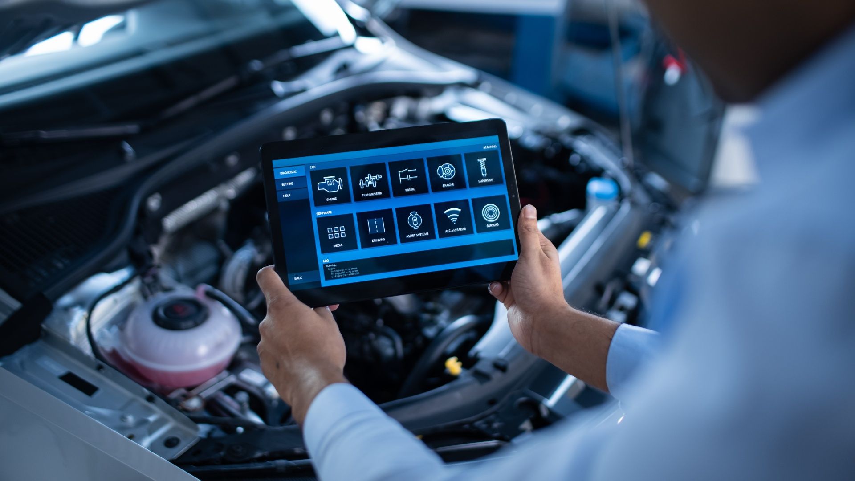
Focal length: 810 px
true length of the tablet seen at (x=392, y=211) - 254 millimeters
